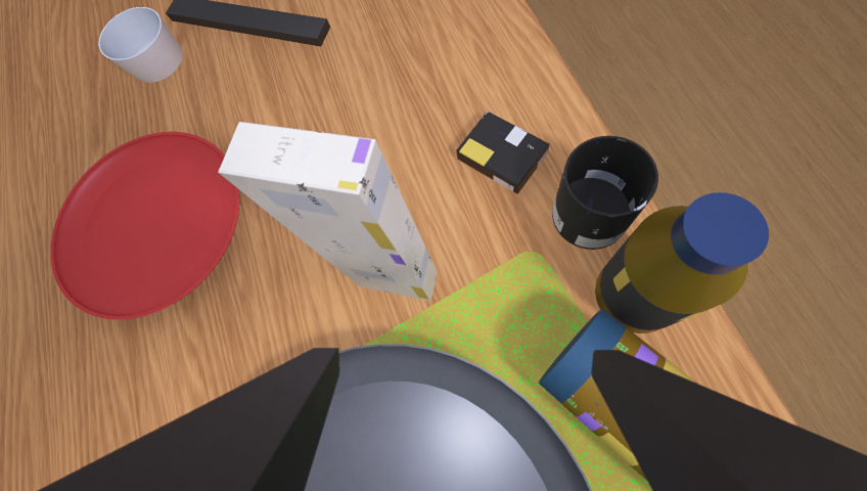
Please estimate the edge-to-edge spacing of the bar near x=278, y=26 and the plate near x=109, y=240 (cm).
Approximately 11 cm
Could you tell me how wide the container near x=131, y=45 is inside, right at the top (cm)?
Approximately 5 cm
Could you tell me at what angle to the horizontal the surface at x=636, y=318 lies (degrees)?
Approximately 90°
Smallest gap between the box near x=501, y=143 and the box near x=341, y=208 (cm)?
Approximately 8 cm
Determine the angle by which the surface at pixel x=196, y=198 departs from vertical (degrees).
Approximately 90°
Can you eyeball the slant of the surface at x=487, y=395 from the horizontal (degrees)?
Approximately 32°
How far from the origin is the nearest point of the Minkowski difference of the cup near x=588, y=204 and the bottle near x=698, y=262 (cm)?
Approximately 1 cm
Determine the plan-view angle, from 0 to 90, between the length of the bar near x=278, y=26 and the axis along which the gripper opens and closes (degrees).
Approximately 18°
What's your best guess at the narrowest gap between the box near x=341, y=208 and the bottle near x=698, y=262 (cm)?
Approximately 10 cm
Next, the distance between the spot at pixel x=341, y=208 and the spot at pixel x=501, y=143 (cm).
Approximately 18 cm
